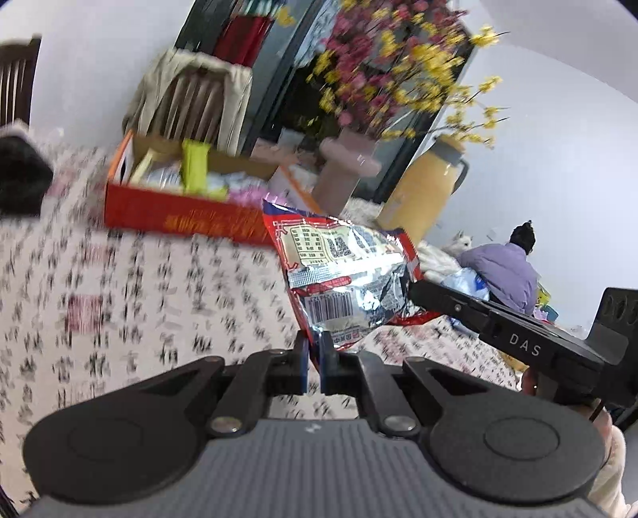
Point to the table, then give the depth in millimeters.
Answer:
(120, 279), 271 millimeters

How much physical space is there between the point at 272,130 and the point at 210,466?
3822mm

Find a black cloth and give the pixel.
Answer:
(20, 179)

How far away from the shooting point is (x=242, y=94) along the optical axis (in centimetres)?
112.1

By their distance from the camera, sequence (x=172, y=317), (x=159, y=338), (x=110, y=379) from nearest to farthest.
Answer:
(x=110, y=379)
(x=159, y=338)
(x=172, y=317)

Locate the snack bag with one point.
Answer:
(347,275)

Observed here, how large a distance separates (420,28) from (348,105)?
0.837 feet

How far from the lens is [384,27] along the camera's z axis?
17.83 inches

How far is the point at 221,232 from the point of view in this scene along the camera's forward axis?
397 mm

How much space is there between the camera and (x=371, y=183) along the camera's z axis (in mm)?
2764

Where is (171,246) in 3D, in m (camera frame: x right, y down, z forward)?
(-0.182, -0.022, 0.351)

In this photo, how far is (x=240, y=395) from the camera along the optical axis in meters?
0.07

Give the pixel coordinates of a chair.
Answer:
(195, 96)

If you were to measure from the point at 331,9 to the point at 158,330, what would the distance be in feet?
8.60

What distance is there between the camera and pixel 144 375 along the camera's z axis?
20.8 centimetres

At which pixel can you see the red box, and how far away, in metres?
(180,211), 0.348 metres

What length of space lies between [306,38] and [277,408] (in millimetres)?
2469

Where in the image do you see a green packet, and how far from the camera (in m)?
(195, 167), 0.455 m

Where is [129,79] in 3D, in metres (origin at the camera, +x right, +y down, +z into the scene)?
(-1.035, -1.039, 1.194)

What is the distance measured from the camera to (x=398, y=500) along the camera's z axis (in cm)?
3.7

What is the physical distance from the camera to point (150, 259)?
316 millimetres

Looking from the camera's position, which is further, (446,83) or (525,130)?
(525,130)

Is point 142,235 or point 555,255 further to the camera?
point 555,255
